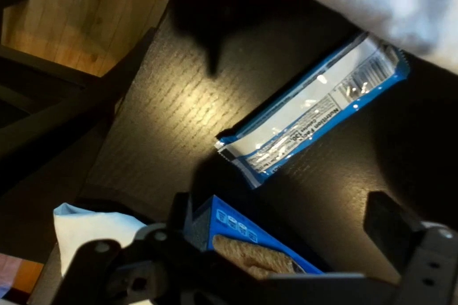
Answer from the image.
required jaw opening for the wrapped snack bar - 4.2 cm
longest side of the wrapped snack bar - 13.8 cm
